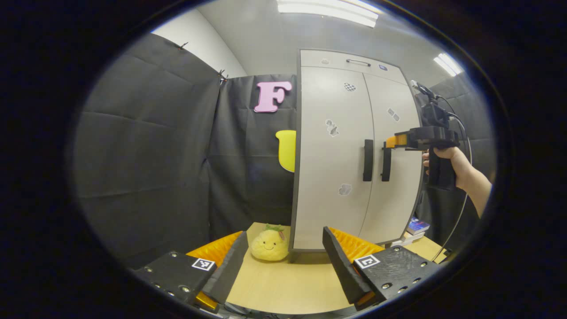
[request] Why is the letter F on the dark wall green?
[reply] It's pink, not green.
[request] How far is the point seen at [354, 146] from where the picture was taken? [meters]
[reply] The point seen at [354, 146] sits about 0.438 m away.
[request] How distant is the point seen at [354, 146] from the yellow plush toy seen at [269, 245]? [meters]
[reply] Somewhere around 0.572 m.
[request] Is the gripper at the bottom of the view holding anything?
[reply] No, its jaws are open and empty.
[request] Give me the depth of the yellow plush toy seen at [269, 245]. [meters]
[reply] The depth is 0.525 m.
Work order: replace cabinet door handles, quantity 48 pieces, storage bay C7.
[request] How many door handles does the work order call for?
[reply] The work order calls for 48 pieces.
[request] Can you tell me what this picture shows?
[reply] A fisheye view past two gripper jaws shows a pale cabinet with black handles, a round yellow smiling toy, letters on a black backdrop, and a hand holding another gripper device at right.
